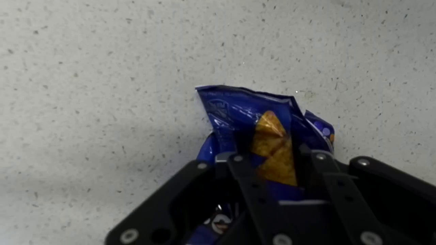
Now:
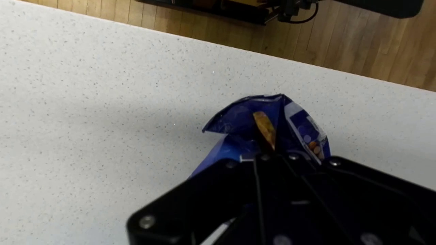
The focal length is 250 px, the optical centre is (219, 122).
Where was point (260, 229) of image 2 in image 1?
on the gripper
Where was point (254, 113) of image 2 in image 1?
moved
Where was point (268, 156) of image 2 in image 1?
on the gripper
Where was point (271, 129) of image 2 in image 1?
moved
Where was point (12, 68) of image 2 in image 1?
out of view
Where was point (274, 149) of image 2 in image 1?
on the gripper
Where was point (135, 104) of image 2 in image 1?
out of view
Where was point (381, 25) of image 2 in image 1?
out of view
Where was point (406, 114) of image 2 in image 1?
out of view
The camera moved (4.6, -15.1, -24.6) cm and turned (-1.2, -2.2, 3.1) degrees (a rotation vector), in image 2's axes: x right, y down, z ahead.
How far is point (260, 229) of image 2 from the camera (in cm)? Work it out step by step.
In image 1: it moves with the camera, so can't triangulate
Estimated depth ≈ 7.4 cm
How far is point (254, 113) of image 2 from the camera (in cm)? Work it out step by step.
In image 1: it moved, so can't triangulate
Estimated depth ≈ 16.3 cm
